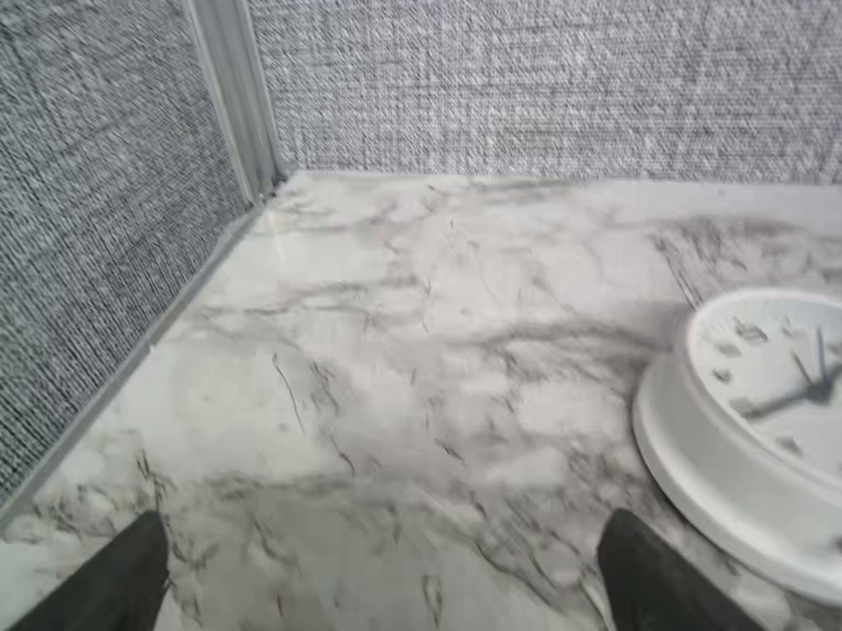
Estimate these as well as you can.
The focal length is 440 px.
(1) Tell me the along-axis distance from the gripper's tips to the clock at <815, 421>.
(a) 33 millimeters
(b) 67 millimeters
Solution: b
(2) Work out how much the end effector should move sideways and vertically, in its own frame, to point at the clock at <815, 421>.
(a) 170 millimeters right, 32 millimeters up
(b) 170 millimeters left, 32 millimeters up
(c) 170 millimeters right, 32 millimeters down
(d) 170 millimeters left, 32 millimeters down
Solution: c
